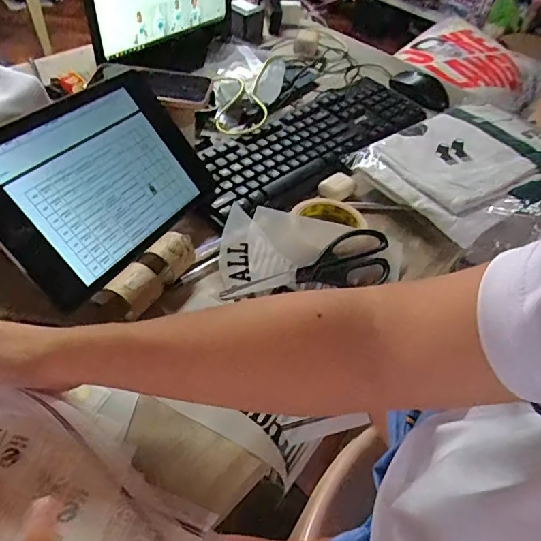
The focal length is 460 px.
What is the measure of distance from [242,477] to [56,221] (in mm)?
277

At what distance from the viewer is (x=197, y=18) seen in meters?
0.85

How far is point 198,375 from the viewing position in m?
0.30

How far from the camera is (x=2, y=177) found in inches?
15.60

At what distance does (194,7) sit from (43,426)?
2.514ft

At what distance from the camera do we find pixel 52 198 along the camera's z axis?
42.0 cm

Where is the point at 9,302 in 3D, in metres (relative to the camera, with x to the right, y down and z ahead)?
(-0.259, 0.031, 0.448)

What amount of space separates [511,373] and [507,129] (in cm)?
57.8

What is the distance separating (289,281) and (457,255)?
0.22m

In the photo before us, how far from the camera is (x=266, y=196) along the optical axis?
59.0cm

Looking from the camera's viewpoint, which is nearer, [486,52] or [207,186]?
[207,186]

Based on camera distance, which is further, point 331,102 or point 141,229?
point 331,102

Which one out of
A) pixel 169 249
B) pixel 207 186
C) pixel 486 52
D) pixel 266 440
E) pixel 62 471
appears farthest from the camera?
pixel 486 52

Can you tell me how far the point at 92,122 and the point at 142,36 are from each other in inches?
15.58

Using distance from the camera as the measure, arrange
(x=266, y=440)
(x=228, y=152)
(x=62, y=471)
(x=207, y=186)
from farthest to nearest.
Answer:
1. (x=228, y=152)
2. (x=207, y=186)
3. (x=266, y=440)
4. (x=62, y=471)

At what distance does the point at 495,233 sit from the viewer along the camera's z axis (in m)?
0.58

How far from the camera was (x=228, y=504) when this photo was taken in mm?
355

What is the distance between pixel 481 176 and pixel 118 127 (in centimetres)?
45.2

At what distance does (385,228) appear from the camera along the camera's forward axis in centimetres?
60.5

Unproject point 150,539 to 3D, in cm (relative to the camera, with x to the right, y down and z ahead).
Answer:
(-8.5, 19.0, 32.3)

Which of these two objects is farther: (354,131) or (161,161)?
(354,131)

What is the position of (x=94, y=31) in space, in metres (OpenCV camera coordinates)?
(-0.274, -0.372, 0.709)

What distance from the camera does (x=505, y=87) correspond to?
1163 millimetres
